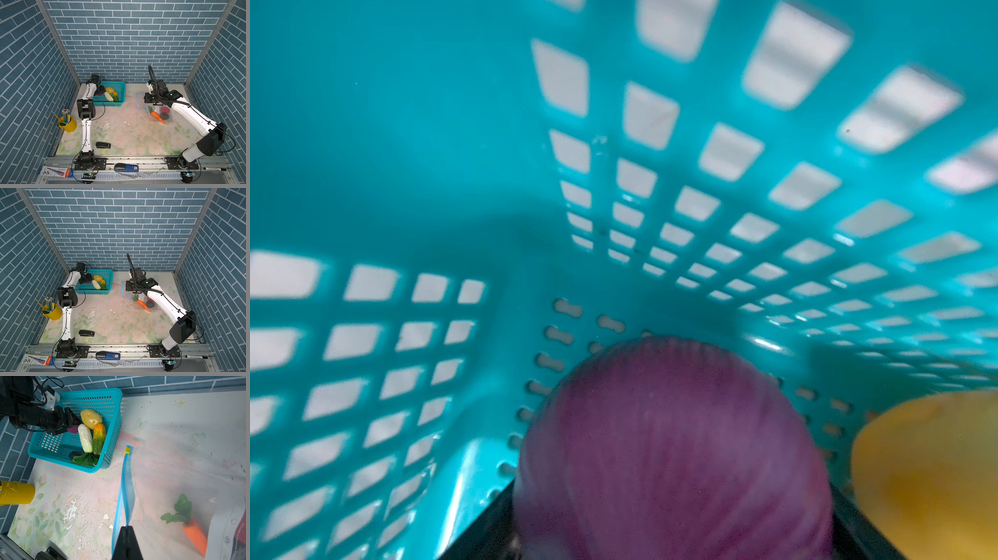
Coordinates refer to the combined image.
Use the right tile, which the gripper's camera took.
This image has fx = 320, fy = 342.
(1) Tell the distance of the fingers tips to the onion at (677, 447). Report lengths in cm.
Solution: I'd put it at 3.9 cm.
